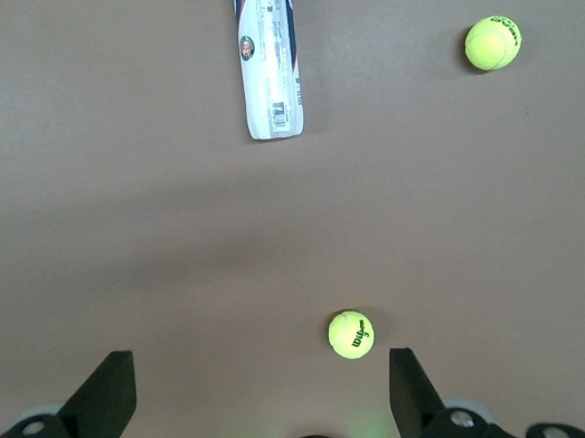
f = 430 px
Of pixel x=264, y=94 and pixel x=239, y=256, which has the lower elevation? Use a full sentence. Of pixel x=264, y=94 and pixel x=239, y=256, pixel x=239, y=256 is lower.
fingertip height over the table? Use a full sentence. The fingertips are 19.1 inches off the table.
